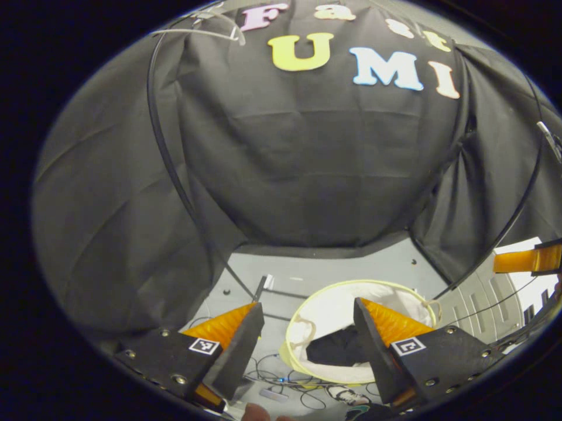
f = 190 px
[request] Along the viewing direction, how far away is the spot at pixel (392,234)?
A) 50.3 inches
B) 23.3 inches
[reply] B) 23.3 inches
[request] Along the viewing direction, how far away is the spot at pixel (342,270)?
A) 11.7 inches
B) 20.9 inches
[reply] B) 20.9 inches
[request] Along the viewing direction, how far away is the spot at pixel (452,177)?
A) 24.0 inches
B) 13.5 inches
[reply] B) 13.5 inches
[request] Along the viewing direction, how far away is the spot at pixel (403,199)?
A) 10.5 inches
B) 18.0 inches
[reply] B) 18.0 inches
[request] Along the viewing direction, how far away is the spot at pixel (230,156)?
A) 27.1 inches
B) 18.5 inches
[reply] B) 18.5 inches
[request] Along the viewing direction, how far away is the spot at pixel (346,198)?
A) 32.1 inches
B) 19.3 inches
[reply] B) 19.3 inches
